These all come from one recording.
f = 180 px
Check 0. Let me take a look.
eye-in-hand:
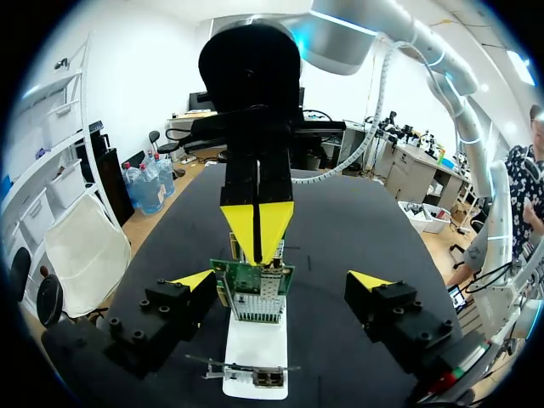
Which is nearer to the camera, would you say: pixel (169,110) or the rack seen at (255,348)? In the comparison between pixel (169,110) and the rack seen at (255,348), the closer to the camera is the rack seen at (255,348).
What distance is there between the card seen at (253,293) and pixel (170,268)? A straight line from the card seen at (253,293) to pixel (170,268) would be 210 mm long.
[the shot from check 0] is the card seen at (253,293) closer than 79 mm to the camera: no
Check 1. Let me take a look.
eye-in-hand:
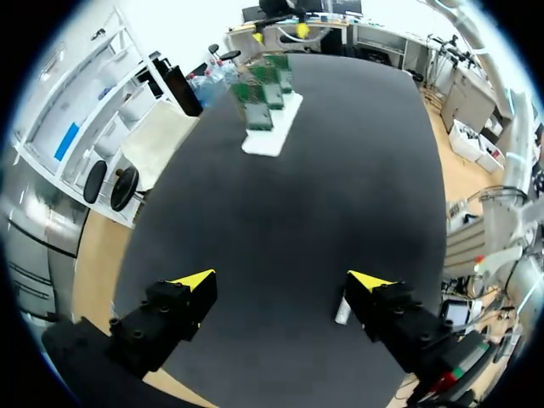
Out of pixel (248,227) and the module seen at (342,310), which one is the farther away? Measured from the camera, the farther of pixel (248,227) and the module seen at (342,310) is pixel (248,227).
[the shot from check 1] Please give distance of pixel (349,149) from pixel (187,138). Pixel (349,149) and pixel (187,138) are 429 mm apart.
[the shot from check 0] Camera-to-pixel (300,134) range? From the lens, pixel (300,134) is about 133 mm away.
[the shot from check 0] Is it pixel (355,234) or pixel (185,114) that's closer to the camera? Between pixel (185,114) and pixel (355,234), the nearer to the camera turns out to be pixel (355,234).
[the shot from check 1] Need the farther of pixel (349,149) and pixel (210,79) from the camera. Of pixel (349,149) and pixel (210,79), the more distant from the viewpoint is pixel (210,79).
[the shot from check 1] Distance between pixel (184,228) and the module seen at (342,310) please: Taking depth into account, pixel (184,228) and the module seen at (342,310) are 315 mm apart.
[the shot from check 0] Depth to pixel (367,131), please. The estimated depth of pixel (367,131) from the camera is 2119 mm.
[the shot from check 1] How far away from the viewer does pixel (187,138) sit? The depth at pixel (187,138) is 436 mm.
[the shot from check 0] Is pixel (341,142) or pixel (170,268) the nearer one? Of pixel (341,142) and pixel (170,268), the one in front from the camera's view is pixel (170,268).
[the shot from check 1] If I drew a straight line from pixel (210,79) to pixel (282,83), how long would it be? The distance separating pixel (210,79) and pixel (282,83) is roughly 1667 mm.
